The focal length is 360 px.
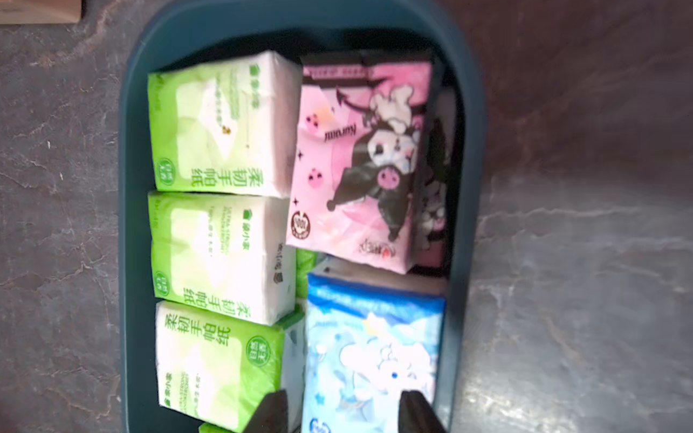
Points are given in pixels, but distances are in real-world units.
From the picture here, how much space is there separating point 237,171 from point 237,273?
0.041 m

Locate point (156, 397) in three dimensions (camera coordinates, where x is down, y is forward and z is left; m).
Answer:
(0.093, 0.199, 0.105)

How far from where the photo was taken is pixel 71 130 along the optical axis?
29.1 centimetres

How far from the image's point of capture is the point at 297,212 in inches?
5.66

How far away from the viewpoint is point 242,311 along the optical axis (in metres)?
0.161

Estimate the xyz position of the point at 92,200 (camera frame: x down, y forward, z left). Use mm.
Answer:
(-12, 290, 208)

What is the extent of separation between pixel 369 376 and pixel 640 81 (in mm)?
151

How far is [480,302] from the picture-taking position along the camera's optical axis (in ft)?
0.587

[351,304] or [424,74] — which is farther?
[351,304]

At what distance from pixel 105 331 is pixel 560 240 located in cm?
33.8

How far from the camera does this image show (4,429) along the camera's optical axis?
39.4 centimetres

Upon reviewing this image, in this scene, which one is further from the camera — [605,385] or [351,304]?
[605,385]

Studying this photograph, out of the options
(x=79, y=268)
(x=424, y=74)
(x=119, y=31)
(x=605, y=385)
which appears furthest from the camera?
(x=79, y=268)

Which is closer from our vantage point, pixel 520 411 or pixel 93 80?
pixel 520 411

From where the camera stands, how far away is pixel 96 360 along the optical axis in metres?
0.312

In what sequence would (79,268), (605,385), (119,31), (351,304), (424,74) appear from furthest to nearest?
(79,268), (119,31), (605,385), (351,304), (424,74)

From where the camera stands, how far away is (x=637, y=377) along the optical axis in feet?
0.517

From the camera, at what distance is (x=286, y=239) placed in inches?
5.82

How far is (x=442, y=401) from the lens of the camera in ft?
0.412

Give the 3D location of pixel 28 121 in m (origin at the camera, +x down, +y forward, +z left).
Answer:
(-0.079, 0.313, 0.284)

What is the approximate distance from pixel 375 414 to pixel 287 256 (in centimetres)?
7.0

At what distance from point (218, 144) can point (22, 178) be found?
300 millimetres
